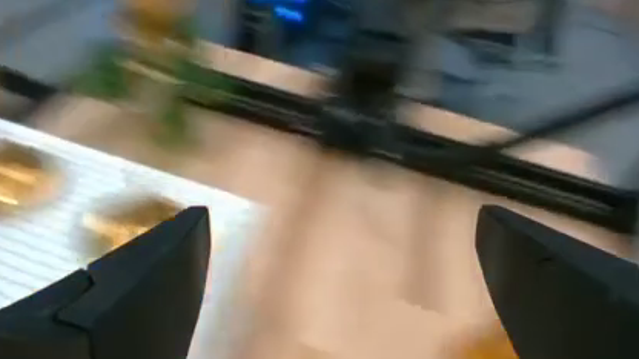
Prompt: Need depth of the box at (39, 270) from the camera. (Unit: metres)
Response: 0.276 metres.

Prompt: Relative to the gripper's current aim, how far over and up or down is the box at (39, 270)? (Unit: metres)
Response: 0.157 metres left; 0.104 metres down.

